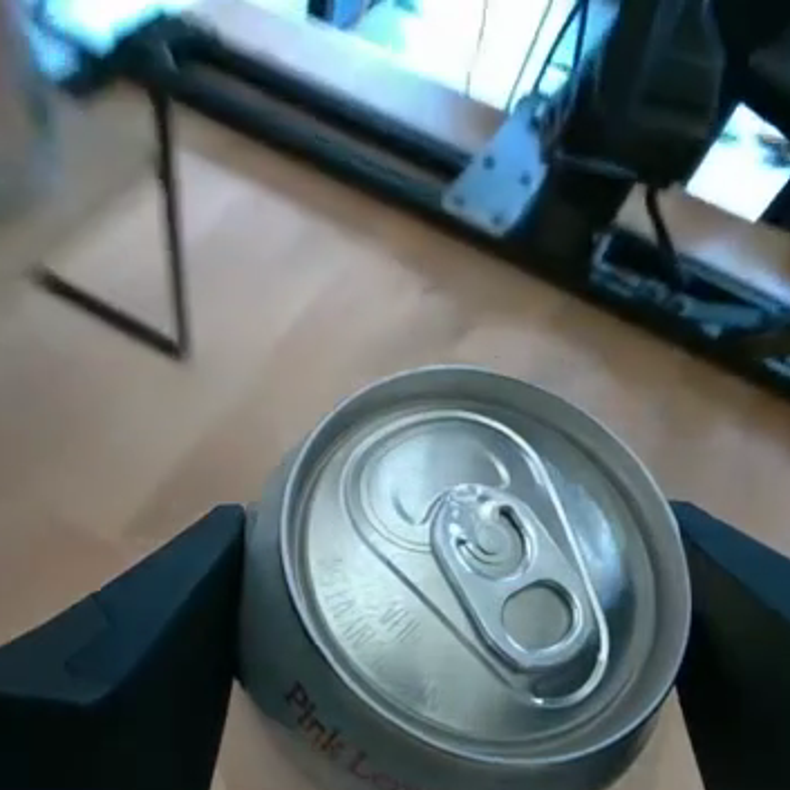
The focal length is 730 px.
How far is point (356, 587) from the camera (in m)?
0.08
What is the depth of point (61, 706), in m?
0.06
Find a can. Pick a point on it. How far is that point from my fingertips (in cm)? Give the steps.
Where the fingertips would meet: at (424, 537), depth: about 11.0 cm
Can: at (464, 638), depth: about 8.2 cm
Ahead = object depth - fingertip depth = 8.2 - 11.0 = -2.8 cm
Right of the fingertips: about 0.2 cm
Down from the fingertips: about 0.7 cm
Straight-line distance = sqrt(ahead^2 + right^2 + down^2) = sqrt((-2.8)^2 + 0.2^2 + 0.7^2) = 2.9 cm
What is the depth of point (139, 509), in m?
0.37
